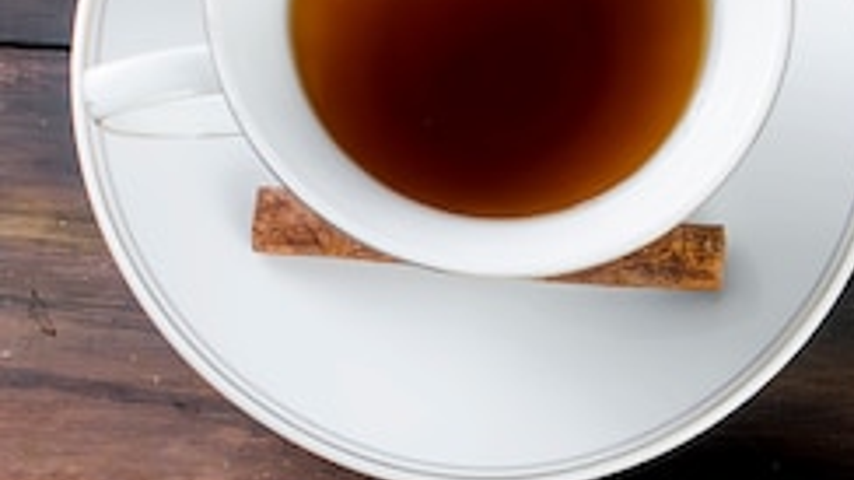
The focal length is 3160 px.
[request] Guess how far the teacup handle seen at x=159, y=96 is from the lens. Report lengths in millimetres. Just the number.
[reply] 533
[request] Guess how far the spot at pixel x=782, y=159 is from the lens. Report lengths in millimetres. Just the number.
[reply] 587
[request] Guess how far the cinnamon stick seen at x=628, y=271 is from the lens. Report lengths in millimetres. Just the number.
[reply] 578
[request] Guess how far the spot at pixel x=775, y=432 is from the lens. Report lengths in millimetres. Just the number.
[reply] 632
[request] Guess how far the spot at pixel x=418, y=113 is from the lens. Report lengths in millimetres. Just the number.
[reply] 569
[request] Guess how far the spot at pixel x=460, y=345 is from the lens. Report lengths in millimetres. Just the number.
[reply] 585
